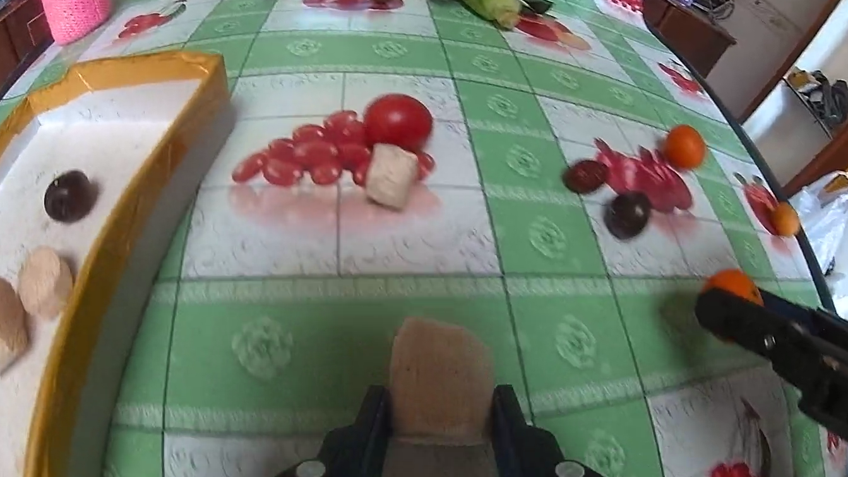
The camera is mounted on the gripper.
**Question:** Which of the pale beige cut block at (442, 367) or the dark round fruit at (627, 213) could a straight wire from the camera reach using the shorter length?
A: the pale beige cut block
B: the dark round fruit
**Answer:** A

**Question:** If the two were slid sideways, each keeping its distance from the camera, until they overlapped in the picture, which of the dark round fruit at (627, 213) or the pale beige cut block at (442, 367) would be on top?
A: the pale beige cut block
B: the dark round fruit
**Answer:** A

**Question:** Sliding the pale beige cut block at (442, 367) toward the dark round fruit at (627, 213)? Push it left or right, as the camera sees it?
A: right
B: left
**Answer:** A

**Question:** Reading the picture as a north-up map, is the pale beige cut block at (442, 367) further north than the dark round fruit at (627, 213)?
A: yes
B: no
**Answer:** B

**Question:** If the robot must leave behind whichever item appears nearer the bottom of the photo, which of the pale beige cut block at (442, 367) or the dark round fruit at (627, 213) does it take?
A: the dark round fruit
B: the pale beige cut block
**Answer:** A

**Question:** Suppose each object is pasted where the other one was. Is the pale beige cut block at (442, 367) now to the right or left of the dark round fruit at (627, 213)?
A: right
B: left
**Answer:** A

